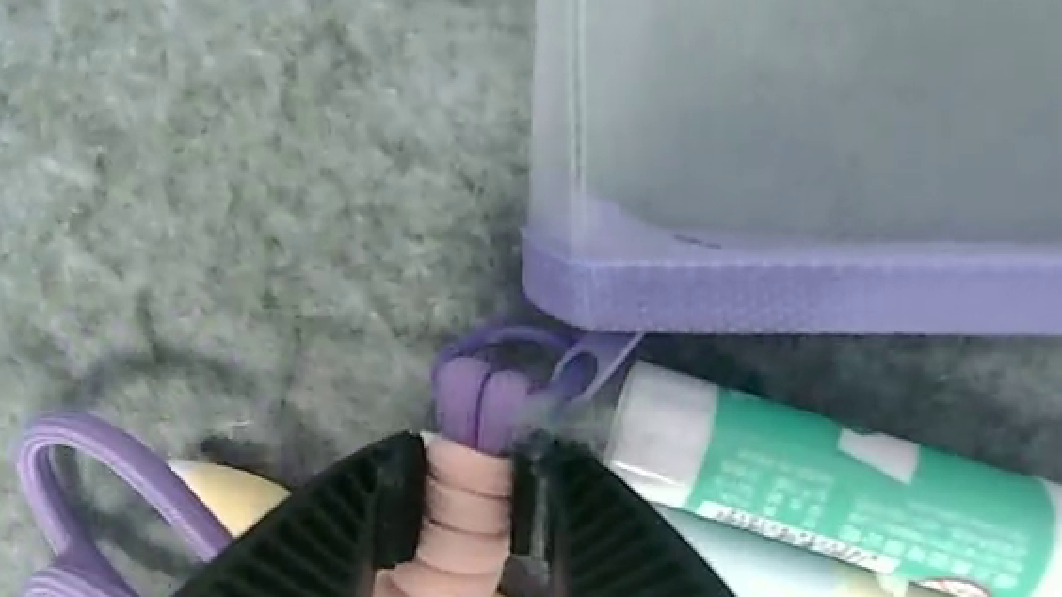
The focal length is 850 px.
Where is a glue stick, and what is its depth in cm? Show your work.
Pixel: (910, 513)
Edges: (848, 563), (885, 436)
Apparent size = √((885 − 848)² + (563 − 436)²) = 132 px
Real size ≈ 2.0 cm
Distance from the camera = focal length × real size / apparent size = 850 × 2.0 / 132 = 12.9 cm
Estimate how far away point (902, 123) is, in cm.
12.8
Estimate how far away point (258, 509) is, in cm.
15.6
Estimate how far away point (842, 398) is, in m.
0.138
